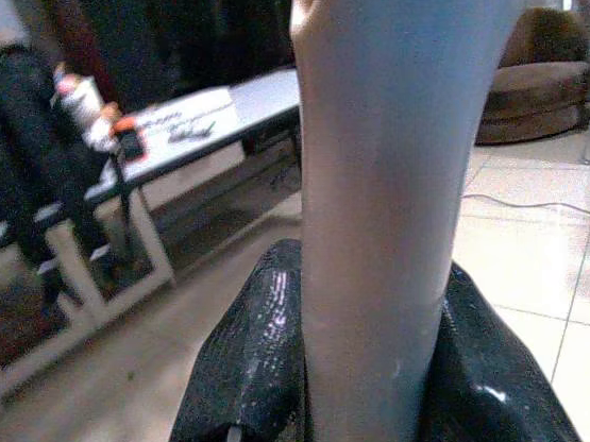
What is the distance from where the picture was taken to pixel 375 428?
0.064 m

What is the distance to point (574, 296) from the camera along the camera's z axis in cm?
112.3

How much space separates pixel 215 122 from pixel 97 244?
1.506ft

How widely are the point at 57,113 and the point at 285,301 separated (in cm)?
86.0

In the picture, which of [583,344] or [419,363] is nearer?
[419,363]

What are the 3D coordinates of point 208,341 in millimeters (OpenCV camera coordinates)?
(-14, 20, 73)

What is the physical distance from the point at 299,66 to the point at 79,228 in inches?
31.67

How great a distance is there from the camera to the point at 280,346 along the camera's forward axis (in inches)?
2.32

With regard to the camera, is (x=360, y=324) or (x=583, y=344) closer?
(x=360, y=324)

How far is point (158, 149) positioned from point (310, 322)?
988 mm

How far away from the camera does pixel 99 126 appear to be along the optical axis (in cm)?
88.0

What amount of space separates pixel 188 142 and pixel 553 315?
3.276 feet

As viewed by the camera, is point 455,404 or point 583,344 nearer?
point 455,404

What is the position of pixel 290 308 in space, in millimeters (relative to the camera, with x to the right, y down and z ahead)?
(-1, 13, 64)

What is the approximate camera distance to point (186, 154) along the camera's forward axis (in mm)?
907

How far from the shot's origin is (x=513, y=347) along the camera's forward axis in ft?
0.196

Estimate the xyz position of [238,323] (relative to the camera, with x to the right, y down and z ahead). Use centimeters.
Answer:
(-0.8, 1.5, 6.4)

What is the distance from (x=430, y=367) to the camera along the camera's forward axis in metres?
0.062

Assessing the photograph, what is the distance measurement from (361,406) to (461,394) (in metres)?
0.014

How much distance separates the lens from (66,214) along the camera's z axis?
29.60 inches

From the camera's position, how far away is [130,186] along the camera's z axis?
2.771 feet
